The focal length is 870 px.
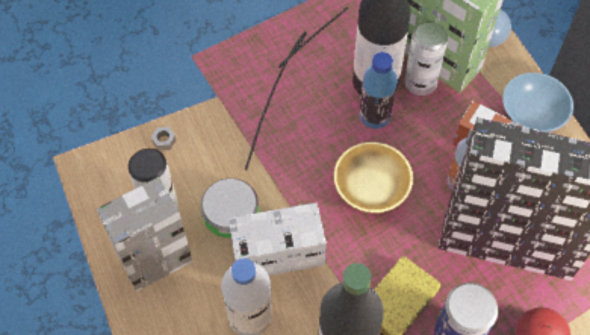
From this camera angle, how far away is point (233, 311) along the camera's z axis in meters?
1.145

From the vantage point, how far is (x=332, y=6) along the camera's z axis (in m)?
1.493

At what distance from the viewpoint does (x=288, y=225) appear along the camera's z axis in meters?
1.211

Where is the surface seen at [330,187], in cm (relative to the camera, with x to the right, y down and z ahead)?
(5.5, 2.9, 133.0)

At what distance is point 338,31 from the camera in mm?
1468

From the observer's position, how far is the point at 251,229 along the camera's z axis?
1209 millimetres

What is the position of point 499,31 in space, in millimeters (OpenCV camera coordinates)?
(334, -221, 1402)

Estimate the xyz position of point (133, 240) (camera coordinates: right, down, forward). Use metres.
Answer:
(-0.204, 0.092, 1.125)

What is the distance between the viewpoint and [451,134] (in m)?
1.372

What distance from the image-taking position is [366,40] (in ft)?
4.182

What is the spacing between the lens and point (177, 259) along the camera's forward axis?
124.5cm

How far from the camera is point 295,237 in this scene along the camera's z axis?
1.203 meters
